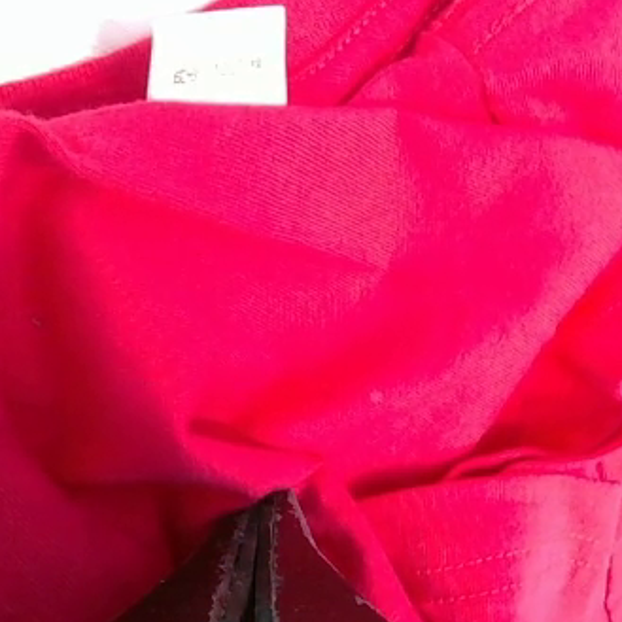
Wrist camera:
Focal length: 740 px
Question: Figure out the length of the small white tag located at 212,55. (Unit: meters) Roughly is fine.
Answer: close to 0.02 meters

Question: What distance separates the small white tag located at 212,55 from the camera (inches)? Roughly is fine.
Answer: Looks like 5 inches.

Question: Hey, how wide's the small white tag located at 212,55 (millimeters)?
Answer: About 14 millimeters, judging by the image.

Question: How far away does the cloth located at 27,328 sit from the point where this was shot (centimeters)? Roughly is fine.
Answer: The cloth located at 27,328 sits about 11 centimeters away.

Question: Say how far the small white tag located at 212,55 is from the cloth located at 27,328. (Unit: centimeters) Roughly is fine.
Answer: It comes to 5 centimeters.

